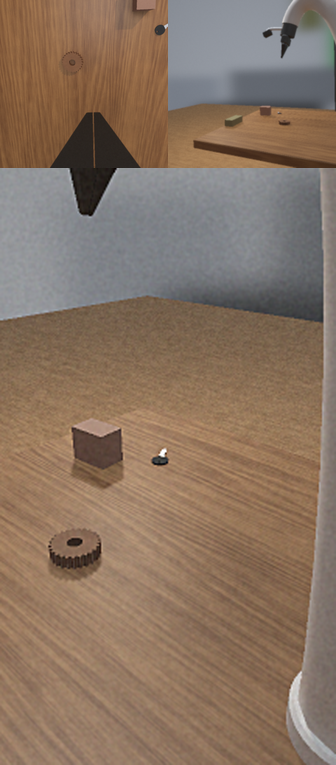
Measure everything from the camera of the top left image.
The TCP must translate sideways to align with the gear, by 5.4 centimeters to the left.
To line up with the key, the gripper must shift right.
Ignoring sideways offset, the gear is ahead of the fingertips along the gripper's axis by 27.2 centimeters.
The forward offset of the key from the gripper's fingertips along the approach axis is 29.5 centimeters.
